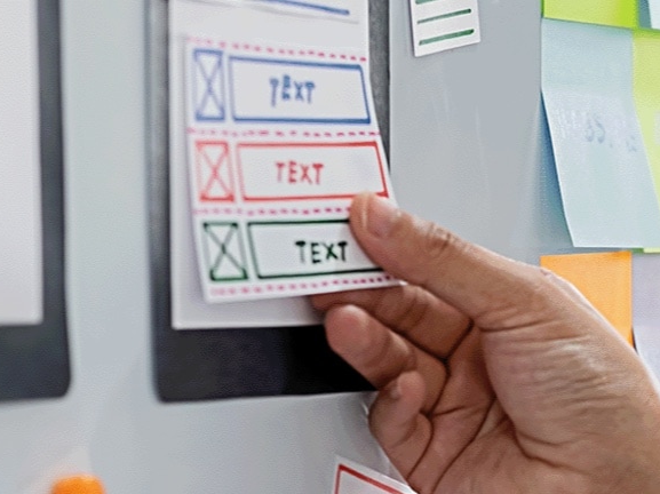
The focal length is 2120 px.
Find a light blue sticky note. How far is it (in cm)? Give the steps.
Pixel: (597, 136)
Edges: (572, 22), (622, 246)
Apparent size = sqrt((622 - 572)^2 + (246 - 22)^2) = 230 px
Physical size: about 7.6 cm
Depth = focal length * physical size / apparent size = 2120 * 7.6 / 230 = 70.1 cm
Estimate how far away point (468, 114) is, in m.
0.647
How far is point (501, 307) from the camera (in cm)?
60.7
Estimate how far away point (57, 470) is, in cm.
55.2
